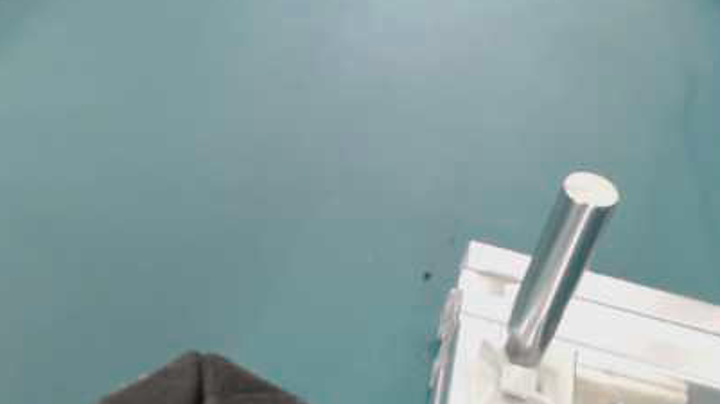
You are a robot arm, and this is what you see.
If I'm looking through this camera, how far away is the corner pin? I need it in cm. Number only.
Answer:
26
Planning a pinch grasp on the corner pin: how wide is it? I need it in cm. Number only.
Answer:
1
